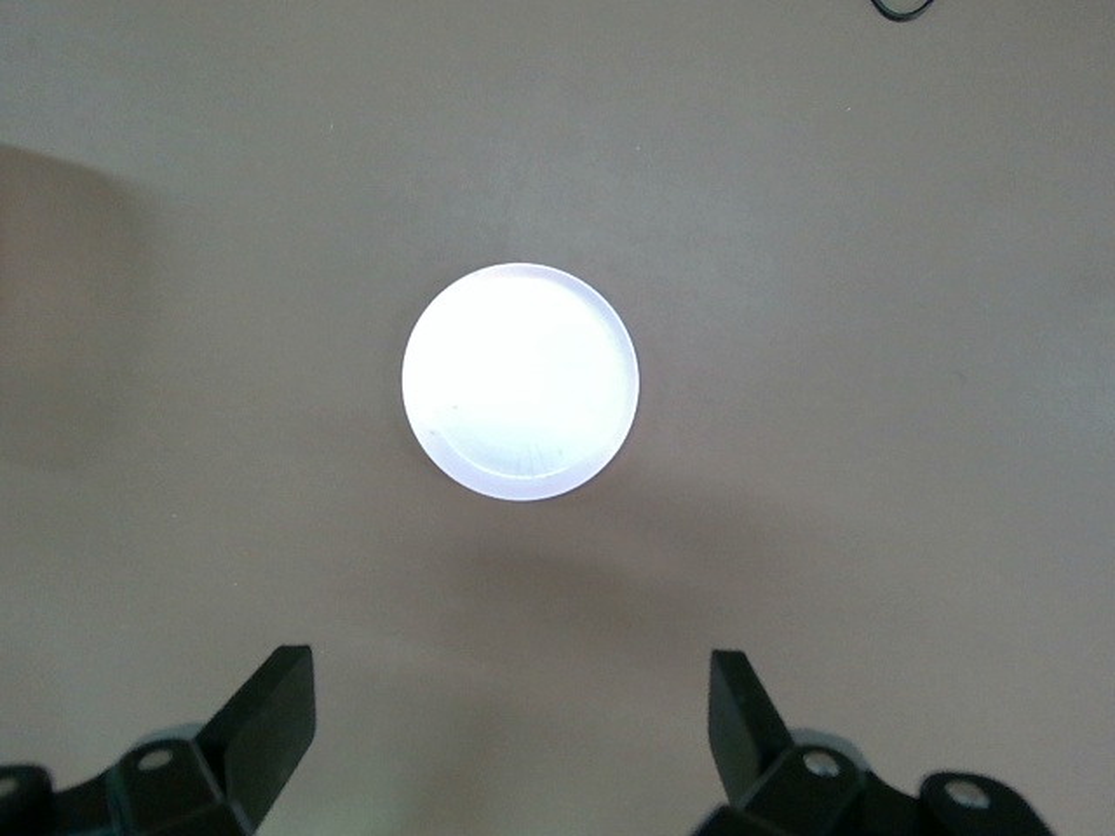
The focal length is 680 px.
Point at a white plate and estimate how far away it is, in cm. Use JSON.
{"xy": [520, 366], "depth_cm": 53.3}
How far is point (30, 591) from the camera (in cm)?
59.1
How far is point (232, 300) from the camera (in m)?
0.548
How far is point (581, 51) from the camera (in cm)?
50.8
